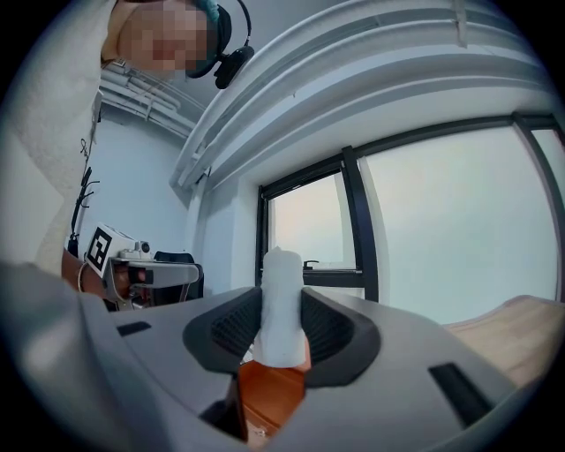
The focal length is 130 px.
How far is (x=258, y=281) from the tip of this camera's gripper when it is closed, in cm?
119.8

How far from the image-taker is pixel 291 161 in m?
1.058

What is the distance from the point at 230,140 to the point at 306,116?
25.95 inches

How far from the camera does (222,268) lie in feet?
3.623

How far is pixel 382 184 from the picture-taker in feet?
2.546

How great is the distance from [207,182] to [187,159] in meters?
0.496

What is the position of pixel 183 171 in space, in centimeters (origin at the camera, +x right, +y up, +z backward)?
(-126.3, 63.7, -137.9)

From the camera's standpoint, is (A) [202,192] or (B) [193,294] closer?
(B) [193,294]

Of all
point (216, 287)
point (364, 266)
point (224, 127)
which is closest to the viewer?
point (364, 266)

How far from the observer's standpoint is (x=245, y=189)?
1.282 m

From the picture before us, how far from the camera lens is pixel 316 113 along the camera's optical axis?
0.808 m

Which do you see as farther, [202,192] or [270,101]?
[202,192]

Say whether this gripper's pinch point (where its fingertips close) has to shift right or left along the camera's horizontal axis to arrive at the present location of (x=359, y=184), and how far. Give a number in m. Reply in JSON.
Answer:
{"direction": "right", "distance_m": 0.501}

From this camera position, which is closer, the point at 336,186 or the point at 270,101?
the point at 270,101

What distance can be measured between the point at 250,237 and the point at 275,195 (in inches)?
18.88

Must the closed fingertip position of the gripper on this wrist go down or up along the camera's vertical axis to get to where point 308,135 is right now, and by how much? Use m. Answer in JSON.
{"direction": "up", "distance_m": 0.644}

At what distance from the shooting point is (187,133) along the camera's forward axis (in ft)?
4.920

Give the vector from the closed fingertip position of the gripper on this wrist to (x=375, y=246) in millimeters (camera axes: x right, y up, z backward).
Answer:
(533, -87, -559)

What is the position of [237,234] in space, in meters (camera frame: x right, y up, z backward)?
(-0.400, -0.106, -1.124)

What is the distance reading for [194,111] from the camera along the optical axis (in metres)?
1.614

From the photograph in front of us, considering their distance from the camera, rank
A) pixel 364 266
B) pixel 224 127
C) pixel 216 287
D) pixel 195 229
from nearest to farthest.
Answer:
pixel 364 266, pixel 224 127, pixel 216 287, pixel 195 229

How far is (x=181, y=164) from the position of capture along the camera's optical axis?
1.228 m

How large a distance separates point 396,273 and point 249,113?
4.723 ft

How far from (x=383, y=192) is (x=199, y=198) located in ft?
6.079

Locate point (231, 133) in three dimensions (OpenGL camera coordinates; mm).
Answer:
(-427, 731, -936)

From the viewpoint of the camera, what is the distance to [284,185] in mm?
1249

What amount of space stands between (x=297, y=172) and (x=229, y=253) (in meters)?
0.946
